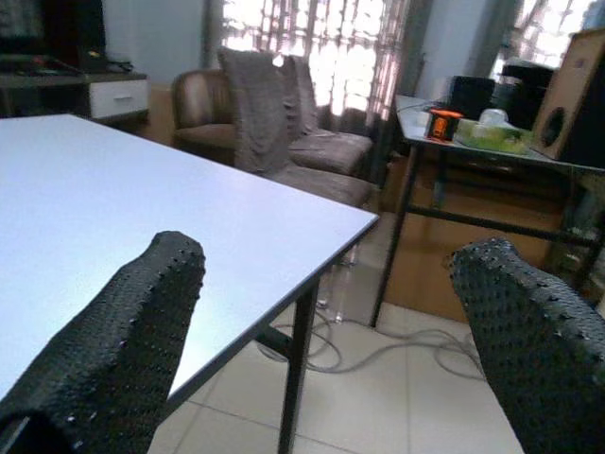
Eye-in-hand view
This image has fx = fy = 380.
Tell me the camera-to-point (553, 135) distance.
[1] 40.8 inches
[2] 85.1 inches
1
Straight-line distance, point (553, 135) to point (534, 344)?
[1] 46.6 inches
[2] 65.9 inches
1
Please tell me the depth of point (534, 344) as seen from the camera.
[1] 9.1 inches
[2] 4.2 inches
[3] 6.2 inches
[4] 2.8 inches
4
